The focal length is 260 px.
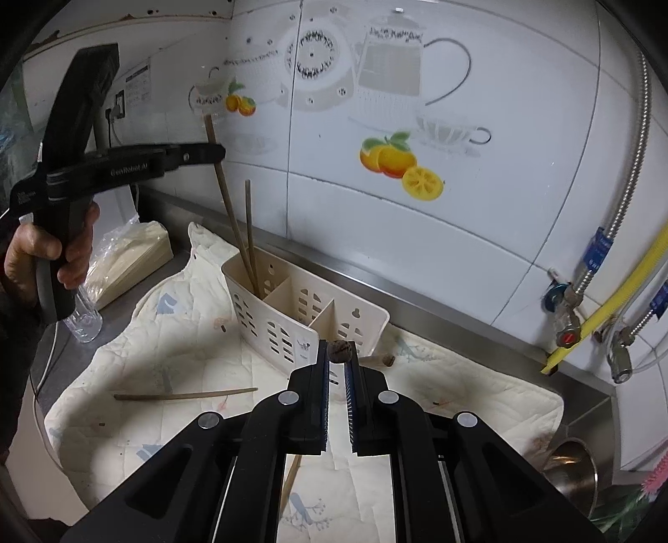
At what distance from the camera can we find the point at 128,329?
347mm

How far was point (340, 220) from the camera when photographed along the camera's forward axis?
1.082ft

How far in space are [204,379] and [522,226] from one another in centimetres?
44.7

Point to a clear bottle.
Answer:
[86, 318]

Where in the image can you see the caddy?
(292, 318)

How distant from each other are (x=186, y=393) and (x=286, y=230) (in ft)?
0.94

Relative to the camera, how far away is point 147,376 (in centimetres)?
29.7

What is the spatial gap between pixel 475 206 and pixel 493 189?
0.03 meters

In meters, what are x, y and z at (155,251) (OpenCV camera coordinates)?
(-0.386, -0.070, 0.456)

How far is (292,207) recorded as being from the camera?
355mm

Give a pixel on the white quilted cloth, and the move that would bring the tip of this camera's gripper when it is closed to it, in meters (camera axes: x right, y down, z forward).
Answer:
[188, 347], offset (-0.228, 0.063, 0.219)

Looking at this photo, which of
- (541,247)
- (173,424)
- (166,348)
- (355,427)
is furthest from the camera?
(166,348)

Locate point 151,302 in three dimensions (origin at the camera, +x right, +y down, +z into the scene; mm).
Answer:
(-332, 33, 383)

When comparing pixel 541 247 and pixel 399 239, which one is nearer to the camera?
pixel 541 247

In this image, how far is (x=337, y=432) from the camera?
0.29 m

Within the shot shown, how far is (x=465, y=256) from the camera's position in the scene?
0.890 ft

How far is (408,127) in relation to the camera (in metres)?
0.22

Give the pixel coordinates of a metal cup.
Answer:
(572,464)

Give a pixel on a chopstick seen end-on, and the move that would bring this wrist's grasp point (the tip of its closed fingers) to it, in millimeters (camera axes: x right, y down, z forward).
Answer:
(340, 350), offset (2, -6, -13)

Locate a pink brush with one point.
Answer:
(656,476)

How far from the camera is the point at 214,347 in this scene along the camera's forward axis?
0.36 meters

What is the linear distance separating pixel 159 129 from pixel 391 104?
19.34 inches
